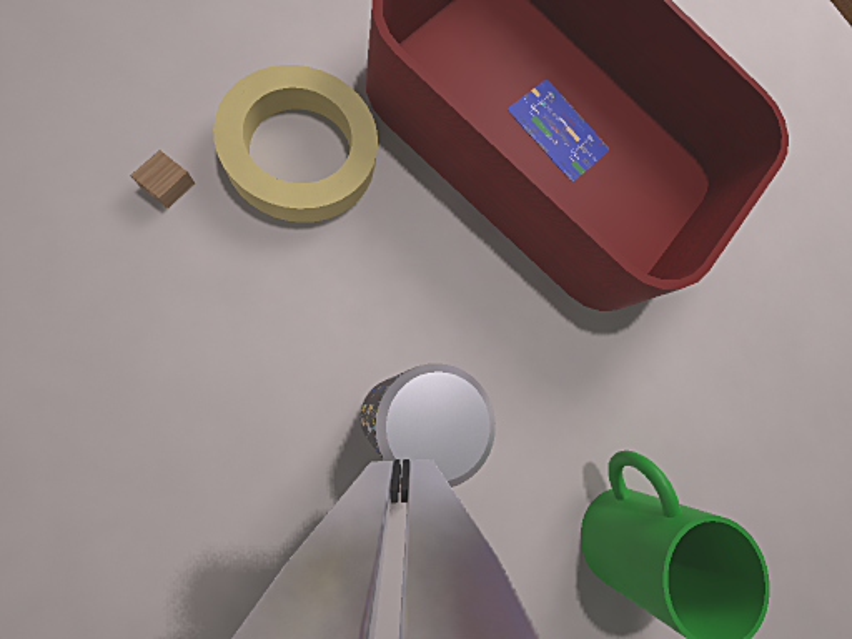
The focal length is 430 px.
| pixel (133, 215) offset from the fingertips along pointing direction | 0.168 metres |
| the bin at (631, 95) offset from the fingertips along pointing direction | 0.285 metres |
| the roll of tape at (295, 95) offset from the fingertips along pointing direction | 0.203 metres |
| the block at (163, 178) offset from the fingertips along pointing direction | 0.163 metres |
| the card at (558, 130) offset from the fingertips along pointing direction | 0.255 metres |
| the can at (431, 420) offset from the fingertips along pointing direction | 0.033 metres |
